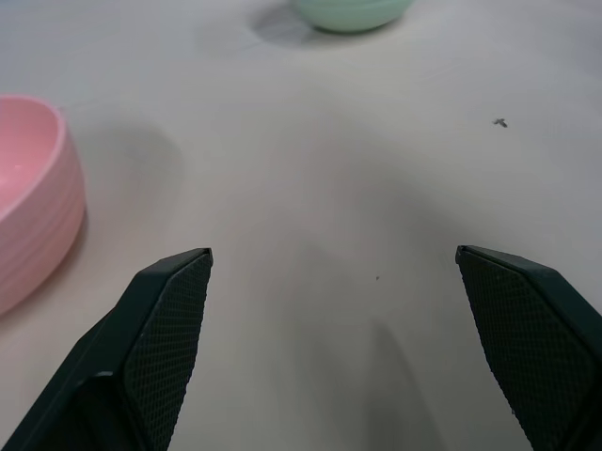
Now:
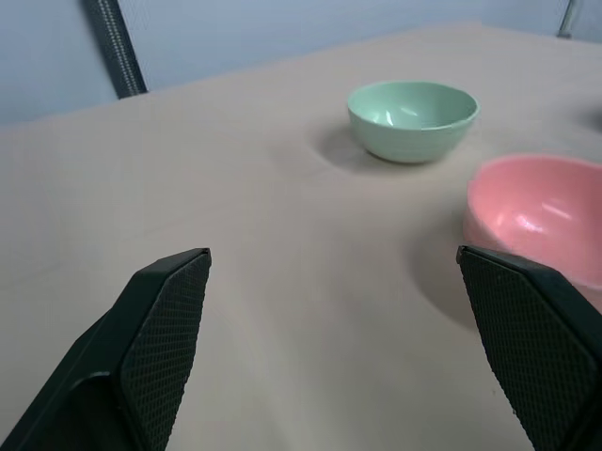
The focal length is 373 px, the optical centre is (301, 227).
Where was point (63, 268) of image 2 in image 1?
out of view
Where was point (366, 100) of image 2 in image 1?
out of view
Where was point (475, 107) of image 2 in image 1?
out of view
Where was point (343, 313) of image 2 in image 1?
[224, 200]
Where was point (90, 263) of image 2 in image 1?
out of view
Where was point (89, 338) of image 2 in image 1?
on the gripper
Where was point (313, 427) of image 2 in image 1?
hidden
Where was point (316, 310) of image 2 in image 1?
[194, 198]
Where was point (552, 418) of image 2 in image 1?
on the gripper
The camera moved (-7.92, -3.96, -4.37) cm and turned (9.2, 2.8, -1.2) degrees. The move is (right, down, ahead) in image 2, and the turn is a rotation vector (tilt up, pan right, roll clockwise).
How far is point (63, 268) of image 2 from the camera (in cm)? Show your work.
Match in image 1: out of view, so can't triangulate
Depth ≈ 30.1 cm
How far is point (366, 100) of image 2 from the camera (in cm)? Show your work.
Match in image 1: out of view, so can't triangulate
Depth ≈ 41.7 cm
